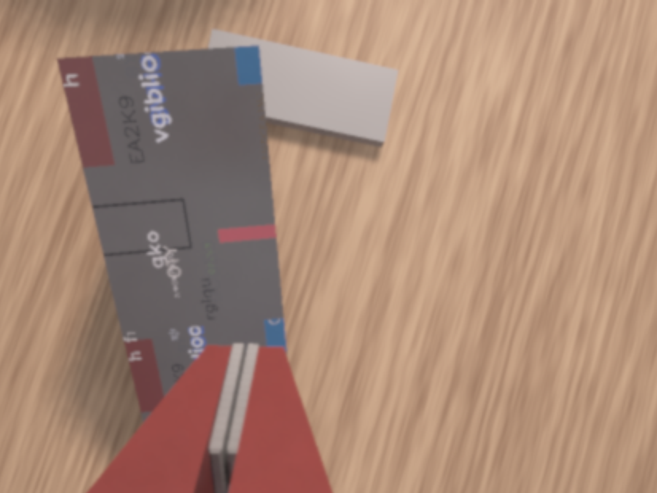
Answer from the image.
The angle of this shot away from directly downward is 10°.
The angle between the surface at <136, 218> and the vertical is 55°.
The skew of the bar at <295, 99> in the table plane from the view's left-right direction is 11°.
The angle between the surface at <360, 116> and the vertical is 90°.
